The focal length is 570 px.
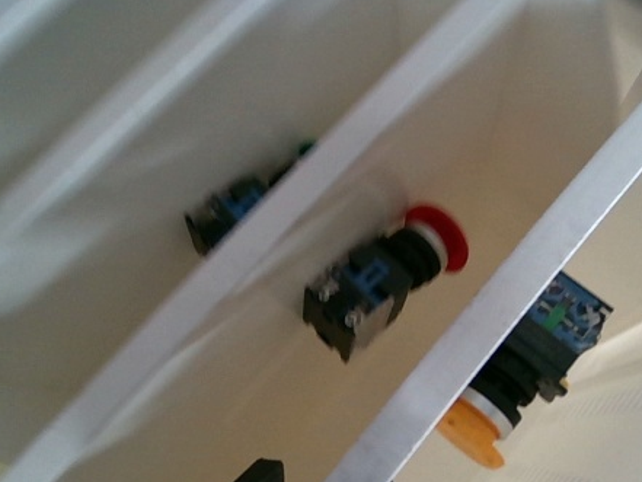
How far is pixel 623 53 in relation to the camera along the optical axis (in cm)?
21.7

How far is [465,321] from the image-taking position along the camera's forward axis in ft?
0.475

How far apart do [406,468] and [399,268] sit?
0.159m

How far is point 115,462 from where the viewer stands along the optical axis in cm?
18.0

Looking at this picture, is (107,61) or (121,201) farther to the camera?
(107,61)

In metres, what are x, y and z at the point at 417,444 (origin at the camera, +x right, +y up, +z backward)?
(0.024, -0.050, -0.134)

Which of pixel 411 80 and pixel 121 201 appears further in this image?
pixel 121 201

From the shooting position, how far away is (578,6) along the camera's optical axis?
0.212m

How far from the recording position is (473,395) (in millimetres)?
234

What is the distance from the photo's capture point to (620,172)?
158 mm

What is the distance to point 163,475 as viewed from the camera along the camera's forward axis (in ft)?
0.740

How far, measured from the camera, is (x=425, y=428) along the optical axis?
13.5 cm

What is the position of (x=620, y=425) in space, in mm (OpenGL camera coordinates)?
(122, -75, -218)

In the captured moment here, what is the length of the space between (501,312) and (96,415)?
115 millimetres

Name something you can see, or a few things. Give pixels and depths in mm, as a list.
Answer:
- red-capped button (434, 241): 260 mm

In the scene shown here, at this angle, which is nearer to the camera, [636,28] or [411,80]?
[411,80]

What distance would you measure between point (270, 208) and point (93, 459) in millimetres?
91

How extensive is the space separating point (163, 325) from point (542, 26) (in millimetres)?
184
